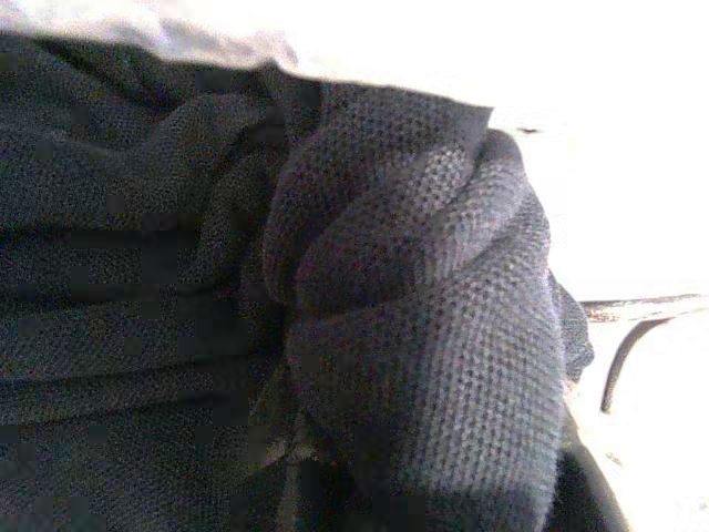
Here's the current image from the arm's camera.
Find the depth of the surface at x=481, y=278.

approx. 4.7cm

Straight-line distance, the surface at x=103, y=263 to the surface at x=94, y=478?

approx. 3.4cm

distance from camera to the surface at x=103, y=263?

approx. 7.3cm

